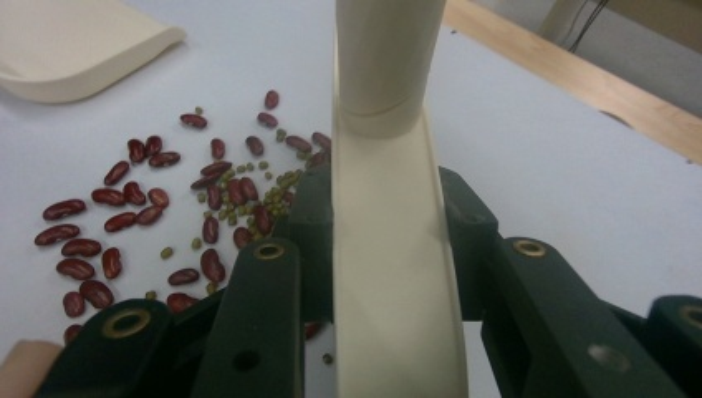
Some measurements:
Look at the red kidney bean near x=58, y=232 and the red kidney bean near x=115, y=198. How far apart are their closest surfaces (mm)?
around 15 mm
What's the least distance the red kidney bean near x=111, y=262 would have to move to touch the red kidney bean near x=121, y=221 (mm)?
around 10 mm
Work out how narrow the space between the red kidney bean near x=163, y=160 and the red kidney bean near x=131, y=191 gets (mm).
around 13 mm
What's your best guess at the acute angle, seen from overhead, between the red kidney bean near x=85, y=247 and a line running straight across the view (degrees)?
around 3 deg
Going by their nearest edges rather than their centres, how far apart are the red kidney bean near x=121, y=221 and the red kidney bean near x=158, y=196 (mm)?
around 10 mm
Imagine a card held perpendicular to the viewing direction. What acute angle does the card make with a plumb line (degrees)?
around 56 deg
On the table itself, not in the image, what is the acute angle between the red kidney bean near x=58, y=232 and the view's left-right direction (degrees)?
around 27 deg
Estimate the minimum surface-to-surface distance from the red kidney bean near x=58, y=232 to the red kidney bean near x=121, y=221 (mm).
around 12 mm
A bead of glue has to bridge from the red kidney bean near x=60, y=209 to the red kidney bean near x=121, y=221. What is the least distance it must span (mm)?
around 15 mm
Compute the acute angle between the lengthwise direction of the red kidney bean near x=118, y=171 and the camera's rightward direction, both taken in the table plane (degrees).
around 68 deg
